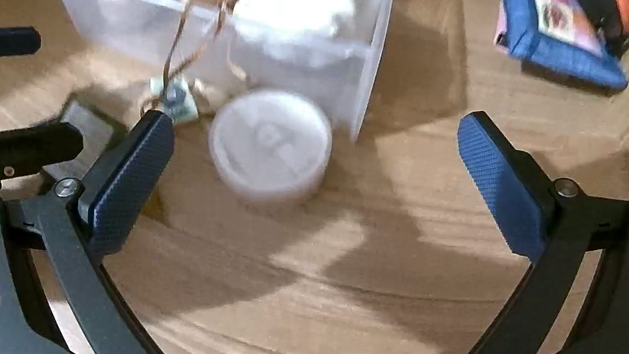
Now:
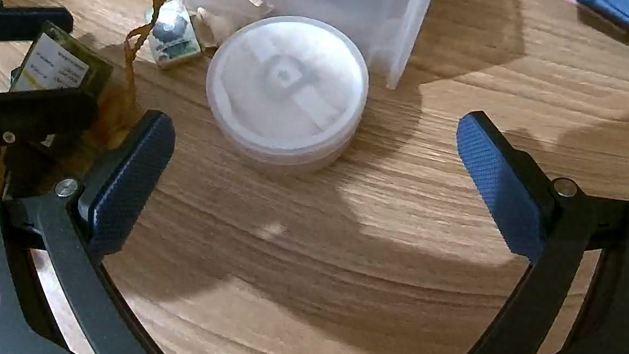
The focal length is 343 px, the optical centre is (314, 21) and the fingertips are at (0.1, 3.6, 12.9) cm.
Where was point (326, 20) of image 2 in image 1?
[299, 90]
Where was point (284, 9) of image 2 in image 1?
[265, 81]
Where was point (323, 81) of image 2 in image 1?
[297, 140]
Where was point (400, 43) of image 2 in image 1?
[356, 109]
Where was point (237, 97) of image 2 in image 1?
[232, 152]
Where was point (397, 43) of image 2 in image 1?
[354, 108]
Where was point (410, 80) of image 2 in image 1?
[368, 134]
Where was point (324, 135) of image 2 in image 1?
[300, 179]
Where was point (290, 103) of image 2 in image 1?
[273, 156]
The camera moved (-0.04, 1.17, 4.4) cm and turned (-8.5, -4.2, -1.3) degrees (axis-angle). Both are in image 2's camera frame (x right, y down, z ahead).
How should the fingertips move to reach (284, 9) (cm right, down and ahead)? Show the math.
Same point in image 1: (265, 81)
Lens distortion: too large to triangulate
Estimated depth: about 15.8 cm
Right of the camera = (x - centre x) * depth / focal length = (284 - 314) * 15.8 / 343 = -1.4 cm
Down from the camera = (y - centre y) * depth / focal length = (9 - 21) * 15.8 / 343 = -0.6 cm
Offset = (right, down, depth) - fingertips = (-1.4, -0.6, 15.8) - (0.1, 3.6, 12.9) = (-1.5, -4.2, 2.9) cm
Would closing now pinch that exact spot? no
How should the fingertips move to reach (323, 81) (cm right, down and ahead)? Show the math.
Same point in image 1: (297, 140)
Lens distortion: small
With the camera's turn undone = (297, 140) rotated by (8.5, 4.2, 1.3) degrees = (320, 85)
Disparity in y = 85 - 81 = 4 px, too small to triangulate
Estimated depth: about 13.1 cm
Right of the camera = (x - centre x) * depth / focal length = (323 - 314) * 13.1 / 343 = 0.3 cm
Down from the camera = (y - centre y) * depth / focal length = (81 - 21) * 13.1 / 343 = 2.3 cm
Offset = (right, down, depth) - fingertips = (0.3, 2.3, 13.1) - (0.1, 3.6, 12.9) = (0.2, -1.3, 0.2) cm
Would closing now pinch that exact spot? maybe
